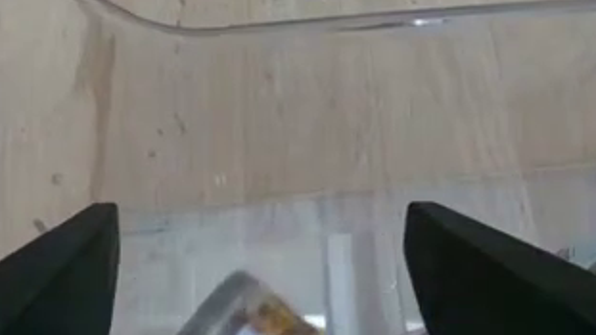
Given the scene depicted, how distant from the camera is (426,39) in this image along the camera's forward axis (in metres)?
0.240

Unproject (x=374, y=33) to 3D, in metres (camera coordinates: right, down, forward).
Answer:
(0.028, -0.051, 0.238)

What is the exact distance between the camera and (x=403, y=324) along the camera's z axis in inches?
7.78

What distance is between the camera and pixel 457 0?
25.0 cm

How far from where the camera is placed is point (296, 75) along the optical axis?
0.225 metres

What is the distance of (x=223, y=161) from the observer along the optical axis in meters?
0.208

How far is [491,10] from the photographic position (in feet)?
0.822

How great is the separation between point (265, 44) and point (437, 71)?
0.064 m

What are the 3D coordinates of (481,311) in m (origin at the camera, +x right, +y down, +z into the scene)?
(0.024, 0.019, 0.088)

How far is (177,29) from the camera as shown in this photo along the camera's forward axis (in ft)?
0.736

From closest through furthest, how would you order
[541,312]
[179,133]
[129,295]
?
[541,312]
[129,295]
[179,133]

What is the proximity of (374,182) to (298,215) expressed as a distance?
1.14 inches

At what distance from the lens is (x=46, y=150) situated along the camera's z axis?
199 millimetres

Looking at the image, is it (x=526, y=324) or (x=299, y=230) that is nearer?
(x=526, y=324)

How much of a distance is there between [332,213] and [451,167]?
4.5cm

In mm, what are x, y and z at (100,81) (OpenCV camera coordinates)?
(-70, -30, 211)

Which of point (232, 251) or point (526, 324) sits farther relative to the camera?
point (232, 251)

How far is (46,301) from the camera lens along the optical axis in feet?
0.227

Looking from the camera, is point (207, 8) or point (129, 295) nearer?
point (129, 295)

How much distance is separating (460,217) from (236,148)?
0.118 m

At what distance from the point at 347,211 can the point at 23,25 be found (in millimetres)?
134

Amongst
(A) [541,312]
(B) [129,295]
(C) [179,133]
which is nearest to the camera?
(A) [541,312]

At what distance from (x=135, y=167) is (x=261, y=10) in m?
0.079
